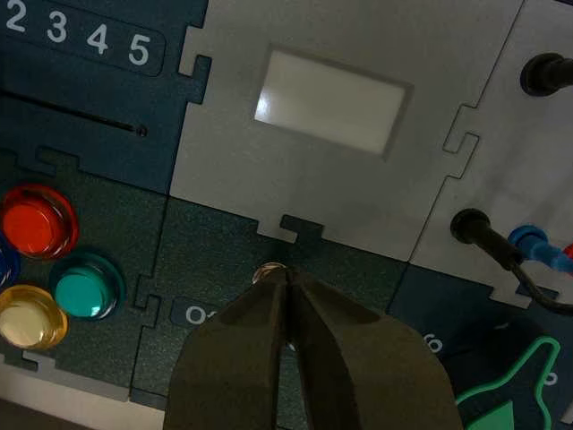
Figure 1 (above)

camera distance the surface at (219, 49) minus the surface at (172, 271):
-2.6 cm
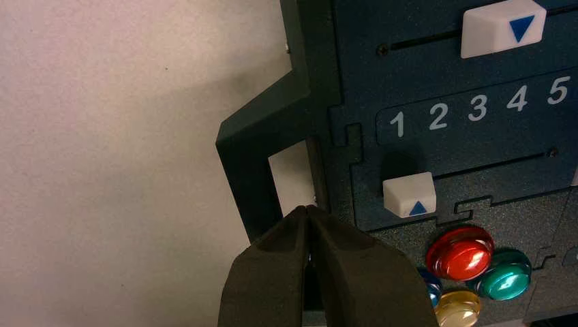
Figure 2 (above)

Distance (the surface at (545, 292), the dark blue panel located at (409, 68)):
16.5 cm
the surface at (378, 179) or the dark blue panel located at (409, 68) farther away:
the surface at (378, 179)
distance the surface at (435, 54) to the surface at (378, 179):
4.8 cm
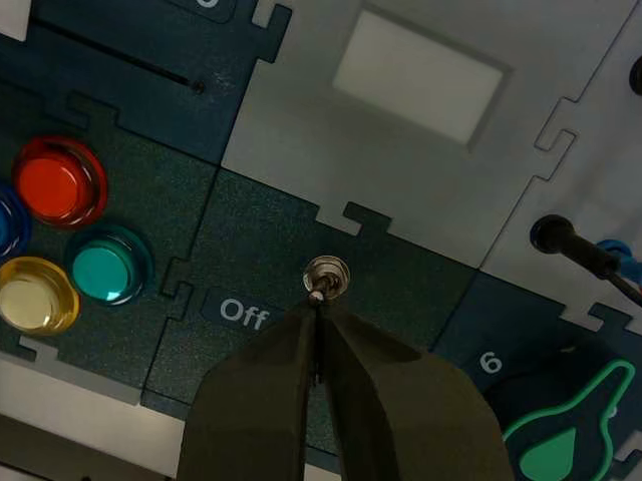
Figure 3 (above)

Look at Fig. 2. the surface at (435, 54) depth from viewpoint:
9.4 cm
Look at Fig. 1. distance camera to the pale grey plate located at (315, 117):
13.2 cm
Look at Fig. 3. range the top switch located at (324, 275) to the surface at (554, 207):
8.0 cm
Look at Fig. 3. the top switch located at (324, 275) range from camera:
14.9 cm
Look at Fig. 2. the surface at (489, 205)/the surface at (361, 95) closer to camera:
the surface at (361, 95)
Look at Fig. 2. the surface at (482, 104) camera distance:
10.4 cm
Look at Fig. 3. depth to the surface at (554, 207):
14.7 cm
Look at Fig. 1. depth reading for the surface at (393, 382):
7.1 cm
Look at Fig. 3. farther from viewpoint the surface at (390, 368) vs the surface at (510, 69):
the surface at (510, 69)
